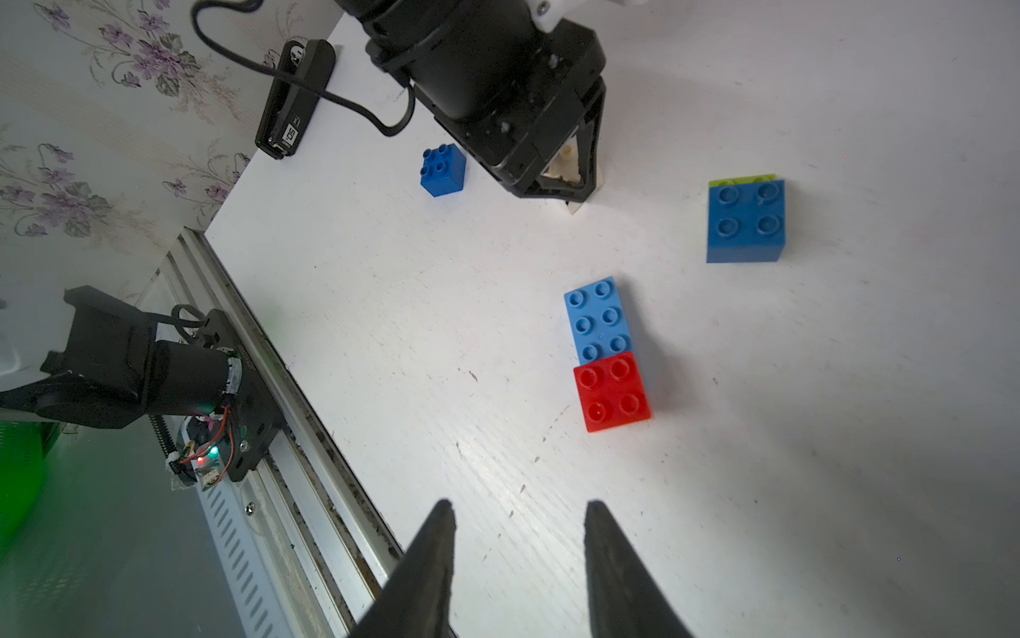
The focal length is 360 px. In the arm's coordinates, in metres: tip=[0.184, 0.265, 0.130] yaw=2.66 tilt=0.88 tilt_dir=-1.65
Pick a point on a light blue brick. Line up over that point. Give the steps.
Light blue brick: at (599, 318)
Going straight down, the gripper lands at: (605, 483)
Error right in the image ~ 0.008 m
Error up in the image ~ 0.084 m
Image right, in the arm's axes = (cos(yaw), sin(yaw)) = (cos(2.66), sin(2.66)) = (-0.886, 0.463)
Image up, in the arm's axes = (-sin(yaw), cos(yaw)) = (-0.463, -0.886)
Move = error right * image right + error up * image up = 0.008 * (-0.886, 0.463) + 0.084 * (-0.463, -0.886) = (-0.046, -0.071) m
Goal = tip + move = (0.184, 0.265) + (-0.046, -0.071) = (0.138, 0.194) m
Length of the move = sqrt((-0.046)**2 + (-0.071)**2) = 0.085 m
Already lined up (within 0.02 m)? 0.085 >= 0.02, so no
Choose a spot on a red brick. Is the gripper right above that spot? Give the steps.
Red brick: at (612, 392)
Going straight down, the gripper lands at: (605, 483)
Error right in the image ~ 0.014 m
Error up in the image ~ 0.043 m
Image right, in the arm's axes = (cos(yaw), sin(yaw)) = (cos(2.66), sin(2.66)) = (-0.886, 0.463)
Image up, in the arm's axes = (-sin(yaw), cos(yaw)) = (-0.463, -0.886)
Move = error right * image right + error up * image up = 0.014 * (-0.886, 0.463) + 0.043 * (-0.463, -0.886) = (-0.032, -0.032) m
Goal = tip + move = (0.184, 0.265) + (-0.032, -0.032) = (0.152, 0.233) m
Length of the move = sqrt((-0.032)**2 + (-0.032)**2) = 0.045 m
Lined up (within 0.02 m)? 0.045 >= 0.02, so no
